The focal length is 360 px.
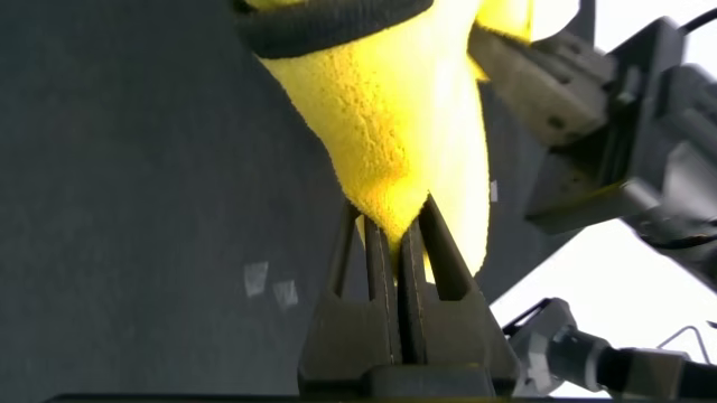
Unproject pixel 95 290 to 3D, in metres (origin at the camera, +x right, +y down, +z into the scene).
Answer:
(-0.184, 0.065, 0.259)

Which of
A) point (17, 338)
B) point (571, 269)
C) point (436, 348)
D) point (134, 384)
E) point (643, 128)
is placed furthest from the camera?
point (571, 269)

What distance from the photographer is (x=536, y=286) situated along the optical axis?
0.621 metres

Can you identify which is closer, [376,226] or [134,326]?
[376,226]

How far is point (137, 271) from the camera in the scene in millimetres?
271

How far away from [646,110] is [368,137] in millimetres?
144

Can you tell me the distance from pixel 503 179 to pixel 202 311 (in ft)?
1.370

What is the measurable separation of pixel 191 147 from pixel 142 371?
0.598ft

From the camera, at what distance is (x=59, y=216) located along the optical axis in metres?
0.240

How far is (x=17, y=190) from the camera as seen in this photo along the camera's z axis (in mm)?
226

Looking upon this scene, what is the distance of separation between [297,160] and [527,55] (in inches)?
8.34

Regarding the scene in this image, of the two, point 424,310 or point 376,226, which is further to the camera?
point 376,226

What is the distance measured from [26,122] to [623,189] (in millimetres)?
325

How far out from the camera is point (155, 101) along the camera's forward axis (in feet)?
0.849

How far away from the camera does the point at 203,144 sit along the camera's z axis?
0.923 ft

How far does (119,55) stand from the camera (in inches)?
9.55

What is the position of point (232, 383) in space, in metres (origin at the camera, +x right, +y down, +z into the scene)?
(-0.109, 0.168, 0.330)

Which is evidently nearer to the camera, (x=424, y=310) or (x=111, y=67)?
(x=424, y=310)

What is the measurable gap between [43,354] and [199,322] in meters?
0.102

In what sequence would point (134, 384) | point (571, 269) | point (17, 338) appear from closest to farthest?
1. point (17, 338)
2. point (134, 384)
3. point (571, 269)

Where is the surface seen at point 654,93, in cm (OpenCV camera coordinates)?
(13.6, -4.8, 16.1)

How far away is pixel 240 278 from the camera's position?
0.318 meters

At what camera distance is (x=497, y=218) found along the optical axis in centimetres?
52.1
